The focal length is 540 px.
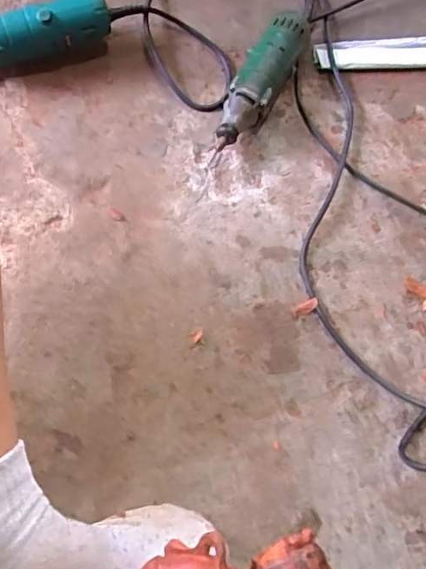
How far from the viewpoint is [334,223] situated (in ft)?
1.893

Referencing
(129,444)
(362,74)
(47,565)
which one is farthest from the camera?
(362,74)

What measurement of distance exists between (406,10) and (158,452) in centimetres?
62.8

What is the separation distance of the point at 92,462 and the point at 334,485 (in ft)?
0.684

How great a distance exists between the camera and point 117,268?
541 mm

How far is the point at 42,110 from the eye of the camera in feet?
1.966

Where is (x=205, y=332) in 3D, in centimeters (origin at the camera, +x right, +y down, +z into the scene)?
(-0.8, 4.5, 52.4)

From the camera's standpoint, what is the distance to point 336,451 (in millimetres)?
491

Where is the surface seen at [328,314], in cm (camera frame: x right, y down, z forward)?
(11.3, 2.8, 53.9)

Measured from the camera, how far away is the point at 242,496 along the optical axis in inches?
18.60

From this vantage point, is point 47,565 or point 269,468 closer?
point 47,565

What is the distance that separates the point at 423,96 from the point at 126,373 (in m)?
0.482

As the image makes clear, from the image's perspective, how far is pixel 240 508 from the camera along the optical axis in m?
0.468

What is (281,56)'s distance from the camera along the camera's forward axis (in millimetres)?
588

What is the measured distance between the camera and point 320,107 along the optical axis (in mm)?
634

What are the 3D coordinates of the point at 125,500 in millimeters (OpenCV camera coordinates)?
(-73, 178, 461)

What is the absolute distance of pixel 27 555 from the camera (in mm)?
349

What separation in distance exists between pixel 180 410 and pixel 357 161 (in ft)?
1.105

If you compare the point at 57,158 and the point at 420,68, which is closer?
the point at 57,158

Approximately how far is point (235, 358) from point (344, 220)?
19.3 cm

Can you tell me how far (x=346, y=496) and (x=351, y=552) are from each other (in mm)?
41

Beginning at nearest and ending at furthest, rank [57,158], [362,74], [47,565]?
[47,565], [57,158], [362,74]

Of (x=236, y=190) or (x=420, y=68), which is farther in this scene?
(x=420, y=68)
